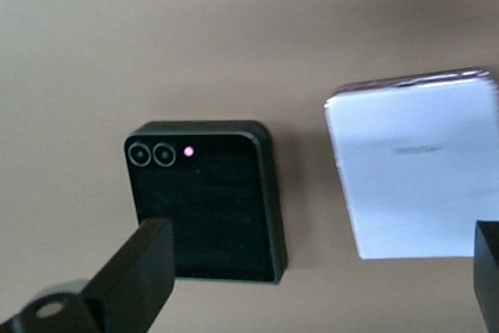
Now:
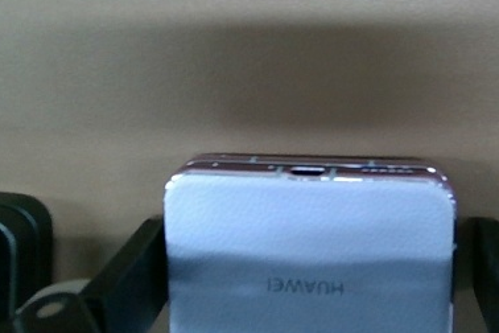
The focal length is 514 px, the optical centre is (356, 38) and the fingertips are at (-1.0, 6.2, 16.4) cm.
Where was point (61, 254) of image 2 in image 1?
[278, 150]
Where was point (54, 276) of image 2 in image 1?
[276, 163]
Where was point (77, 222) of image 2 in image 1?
[283, 132]
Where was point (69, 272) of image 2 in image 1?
[284, 160]
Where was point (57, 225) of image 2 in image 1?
[273, 134]
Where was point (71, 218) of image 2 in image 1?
[280, 130]
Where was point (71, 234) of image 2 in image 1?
[282, 138]
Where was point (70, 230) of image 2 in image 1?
[281, 136]
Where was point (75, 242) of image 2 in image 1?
[285, 142]
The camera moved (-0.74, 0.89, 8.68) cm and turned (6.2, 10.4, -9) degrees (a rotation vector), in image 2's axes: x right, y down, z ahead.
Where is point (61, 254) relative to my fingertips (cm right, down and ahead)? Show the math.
In image 1: (278, 150)
Lens distortion: small
Corrected for the turn = (278, 150) rotated by (-6.2, -10.4, 9) degrees = (152, 194)
Disparity in x = 152 - 61 = 91 px
Pixels from centre = 152 - 356 = -204 px
Depth = (focal length × move right - pixels from centre × move ahead) / disparity = (514 × (-0.74) - (-204) × 8.68) / 91 = (-380.36 - (-1770.72)) / 91 = 1390.36 / 91 = 15.3 cm
Right of the camera = (x - centre x) × depth / focal length = (61 - 356) × 15.3 / 514 = -8.8 cm
Down from the camera = (y - centre y) × depth / focal length = (254 - 38) × 15.3 / 514 = 6.4 cm
From the fingertips = (right, down, depth) - fingertips = (-8.8, 6.4, 15.3) - (-1.0, 6.2, 16.4) = (-7.8, 0.2, -1.1) cm
Between the fingers? no
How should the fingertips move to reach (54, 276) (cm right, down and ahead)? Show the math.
In image 1: (276, 163)
Lens distortion: small
Corrected for the turn = (276, 163) rotated by (-6.2, -10.4, 9) degrees = (147, 209)
Disparity in x = 147 - 54 = 93 px
Pixels from centre = 147 - 356 = -209 px
Depth = (focal length × move right - pixels from centre × move ahead) / disparity = (514 × (-0.74) - (-209) × 8.68) / 93 = (-380.36 - (-1814.12)) / 93 = 1433.76 / 93 = 15.4 cm
Right of the camera ≈ -9.2 cm
Down from the camera ≈ 7.2 cm
From the fingertips = (right, down, depth) - fingertips = (-9.2, 7.2, 15.4) - (-1.0, 6.2, 16.4) = (-8.2, 1.0, -1.0) cm
Between the fingers? no
